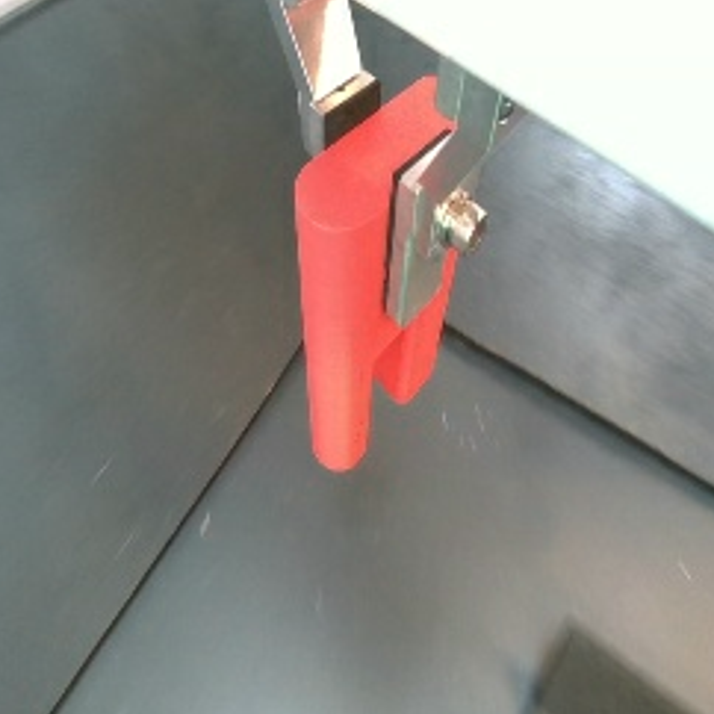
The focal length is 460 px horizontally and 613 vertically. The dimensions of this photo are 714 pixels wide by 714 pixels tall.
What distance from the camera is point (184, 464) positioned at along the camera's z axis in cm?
27.9

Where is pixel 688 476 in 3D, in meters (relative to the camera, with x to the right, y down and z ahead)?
(0.218, 0.059, 0.306)

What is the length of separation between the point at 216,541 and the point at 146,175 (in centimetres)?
17.1

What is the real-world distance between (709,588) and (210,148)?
0.364m

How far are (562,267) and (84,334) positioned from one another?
0.298 metres

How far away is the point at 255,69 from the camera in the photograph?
1.046 ft

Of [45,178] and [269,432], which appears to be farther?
[269,432]

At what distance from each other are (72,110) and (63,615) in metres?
0.202

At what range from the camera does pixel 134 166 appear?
0.265m

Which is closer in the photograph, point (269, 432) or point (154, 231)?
point (154, 231)

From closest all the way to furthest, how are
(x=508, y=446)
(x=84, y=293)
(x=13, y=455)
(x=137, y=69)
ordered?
(x=13, y=455)
(x=84, y=293)
(x=137, y=69)
(x=508, y=446)

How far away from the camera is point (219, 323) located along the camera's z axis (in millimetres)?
297

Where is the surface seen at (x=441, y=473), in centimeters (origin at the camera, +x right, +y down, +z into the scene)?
(5.5, 5.7, 30.4)

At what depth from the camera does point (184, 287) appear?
28.2cm

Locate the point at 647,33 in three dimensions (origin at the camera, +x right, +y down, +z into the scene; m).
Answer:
(0.037, -0.030, 0.058)

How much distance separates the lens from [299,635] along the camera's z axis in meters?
0.258

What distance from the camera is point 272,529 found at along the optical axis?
0.285 m

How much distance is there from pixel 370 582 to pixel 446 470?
2.95 inches

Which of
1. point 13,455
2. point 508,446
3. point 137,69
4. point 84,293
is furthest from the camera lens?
point 508,446

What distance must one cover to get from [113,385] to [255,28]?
0.678ft

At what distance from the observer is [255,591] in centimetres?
26.8

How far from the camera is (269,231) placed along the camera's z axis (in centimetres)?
32.3
